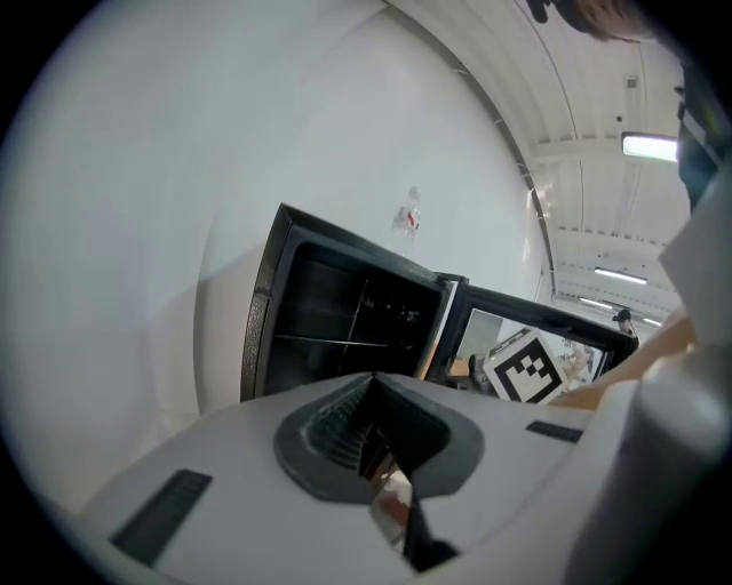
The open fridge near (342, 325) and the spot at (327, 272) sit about 19cm from each other.
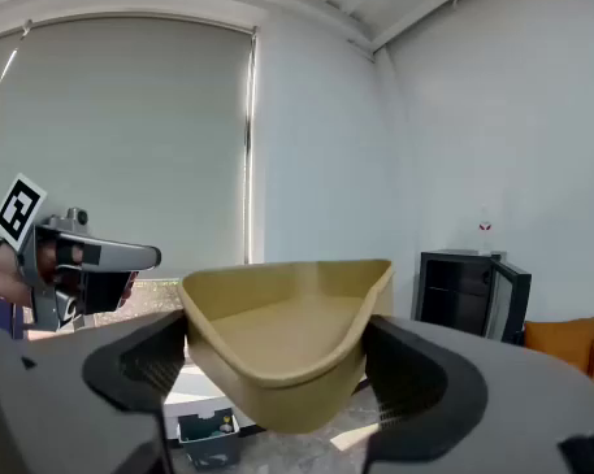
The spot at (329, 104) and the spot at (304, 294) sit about 127cm from each other.
